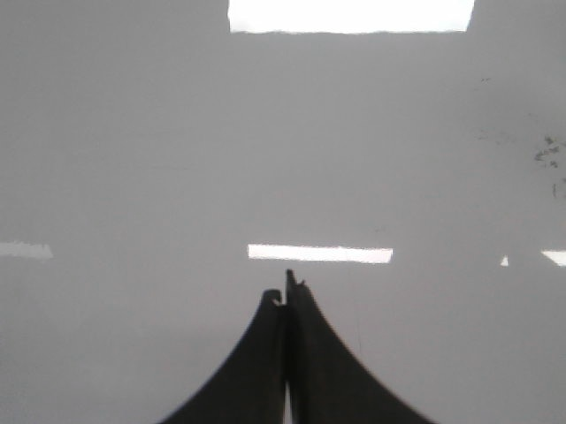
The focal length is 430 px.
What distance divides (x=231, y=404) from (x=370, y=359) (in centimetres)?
32.2

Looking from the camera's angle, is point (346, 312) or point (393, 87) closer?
point (346, 312)

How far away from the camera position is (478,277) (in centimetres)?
37.4

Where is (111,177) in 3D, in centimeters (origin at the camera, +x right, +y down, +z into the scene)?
(-15.1, -2.2, 39.3)

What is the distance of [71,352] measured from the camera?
36.4 centimetres

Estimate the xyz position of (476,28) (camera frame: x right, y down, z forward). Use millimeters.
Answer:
(187, -166, 420)

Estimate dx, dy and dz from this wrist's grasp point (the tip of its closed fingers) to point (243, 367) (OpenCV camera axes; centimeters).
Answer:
(-0.9, -0.3, -4.0)

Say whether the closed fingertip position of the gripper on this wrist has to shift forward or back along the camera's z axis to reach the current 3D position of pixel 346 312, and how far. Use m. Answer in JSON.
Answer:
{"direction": "forward", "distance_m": 0.251}

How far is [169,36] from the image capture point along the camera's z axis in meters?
0.420

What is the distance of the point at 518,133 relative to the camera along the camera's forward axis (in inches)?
15.70

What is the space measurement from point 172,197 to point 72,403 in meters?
0.185

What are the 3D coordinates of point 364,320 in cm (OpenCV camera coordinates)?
(7.1, 9.9, 36.7)

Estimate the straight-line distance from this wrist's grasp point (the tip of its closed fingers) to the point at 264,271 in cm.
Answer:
26.0

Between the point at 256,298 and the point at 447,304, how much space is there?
0.531 ft

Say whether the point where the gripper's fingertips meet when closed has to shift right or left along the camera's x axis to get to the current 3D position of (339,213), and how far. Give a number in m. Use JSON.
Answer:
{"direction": "right", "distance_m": 0.049}

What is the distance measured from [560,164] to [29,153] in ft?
1.567

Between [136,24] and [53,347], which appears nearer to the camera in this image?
[53,347]

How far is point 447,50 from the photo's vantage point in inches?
16.36

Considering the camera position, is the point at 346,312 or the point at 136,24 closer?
the point at 346,312

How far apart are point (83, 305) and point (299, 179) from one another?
0.213 meters

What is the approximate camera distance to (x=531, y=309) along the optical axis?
0.369 metres

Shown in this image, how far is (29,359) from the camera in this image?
1.191ft

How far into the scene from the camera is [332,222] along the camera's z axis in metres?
0.383

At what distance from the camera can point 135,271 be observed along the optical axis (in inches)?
14.80

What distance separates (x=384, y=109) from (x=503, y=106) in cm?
10.9
